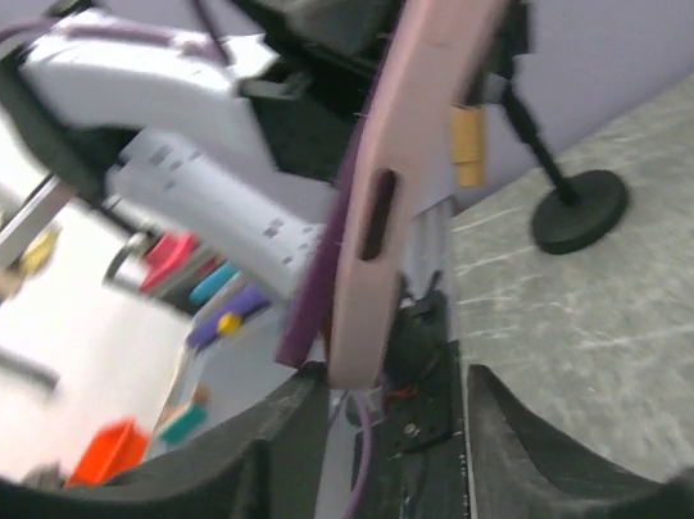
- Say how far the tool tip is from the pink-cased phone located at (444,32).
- 8.9 centimeters
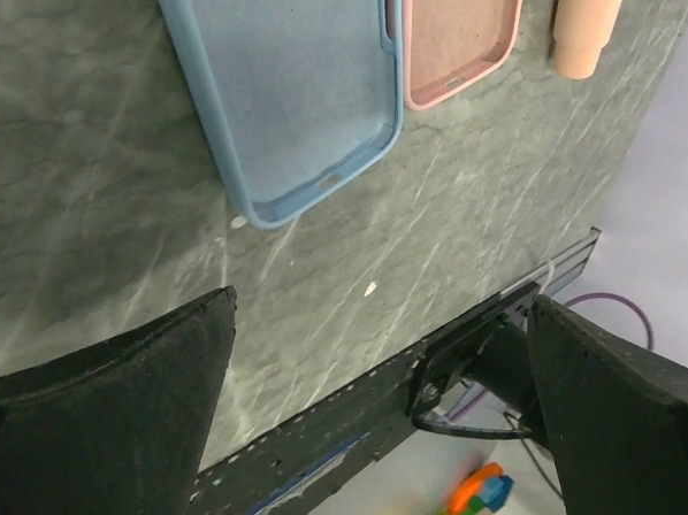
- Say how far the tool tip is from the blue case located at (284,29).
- 8.7 centimeters
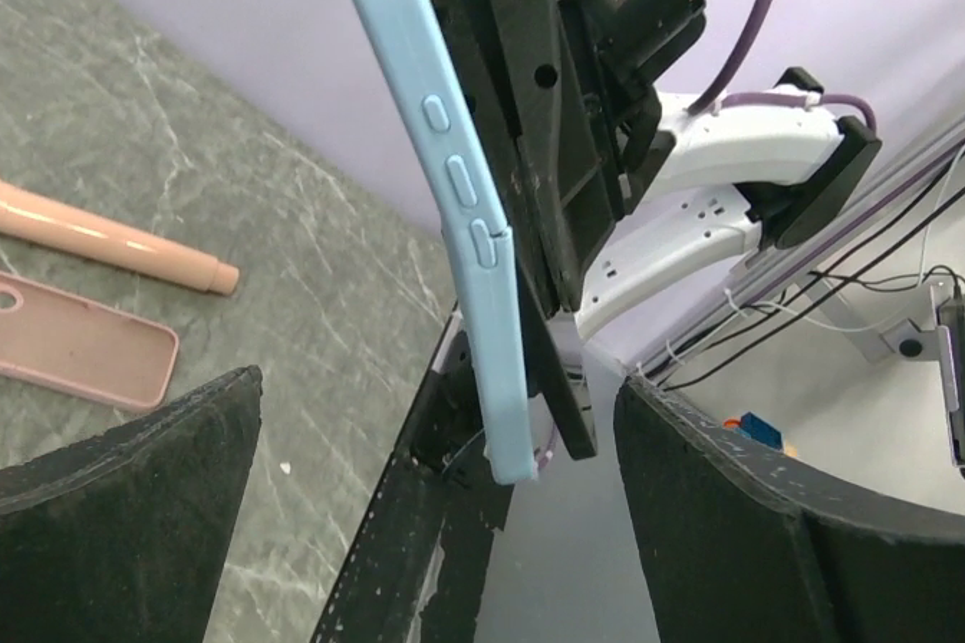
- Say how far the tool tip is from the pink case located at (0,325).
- 40.4 centimeters
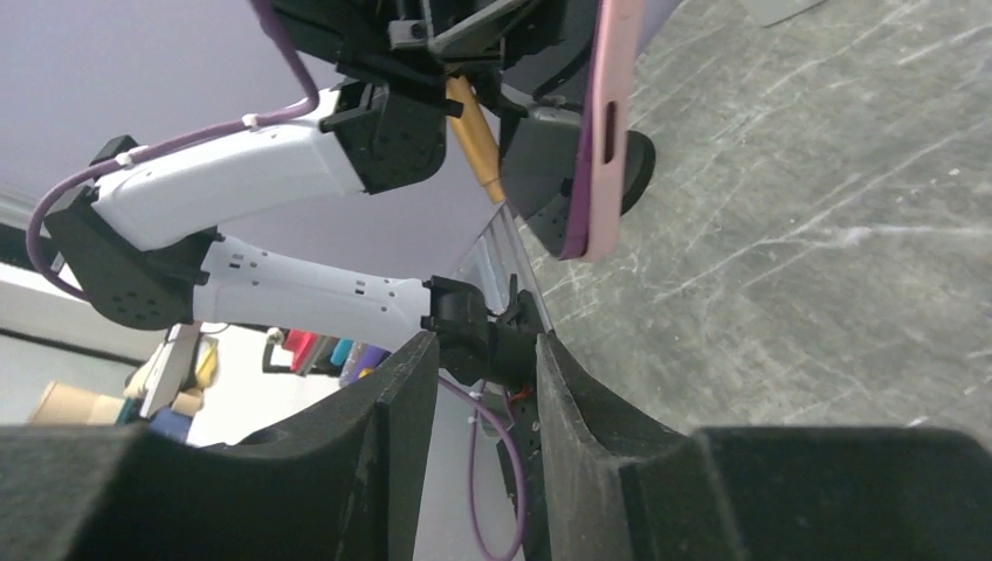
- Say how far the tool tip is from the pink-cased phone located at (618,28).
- 9.2 centimeters
